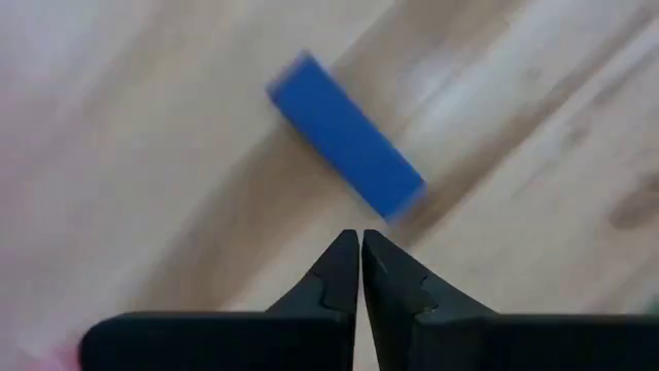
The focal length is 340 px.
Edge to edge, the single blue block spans 27 mm.
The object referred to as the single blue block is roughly 87 mm long.
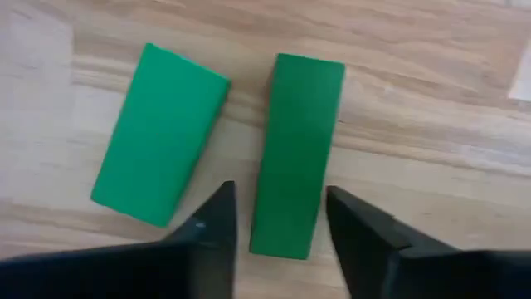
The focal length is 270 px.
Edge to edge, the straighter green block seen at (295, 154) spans 23 mm.
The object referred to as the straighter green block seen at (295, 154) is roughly 71 mm long.
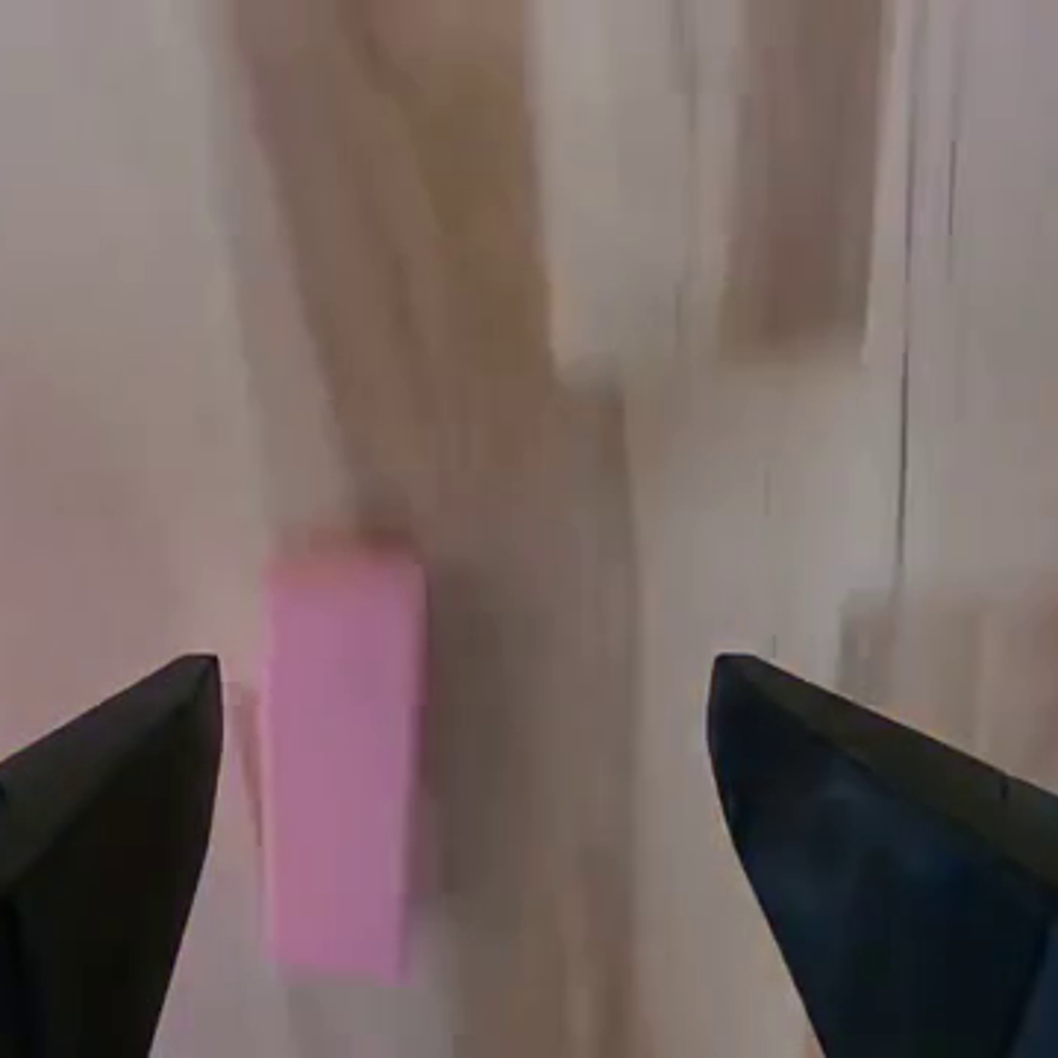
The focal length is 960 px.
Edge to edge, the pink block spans 23 mm.
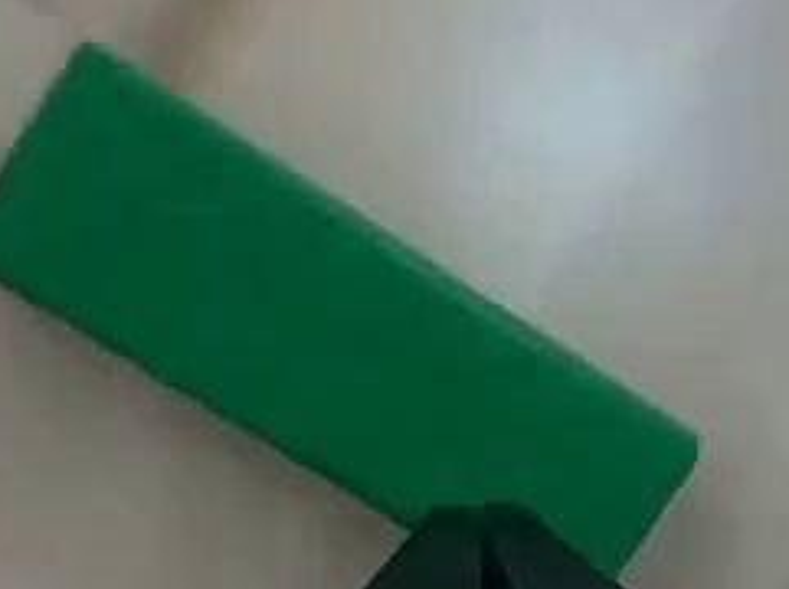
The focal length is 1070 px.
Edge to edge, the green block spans 22 mm.
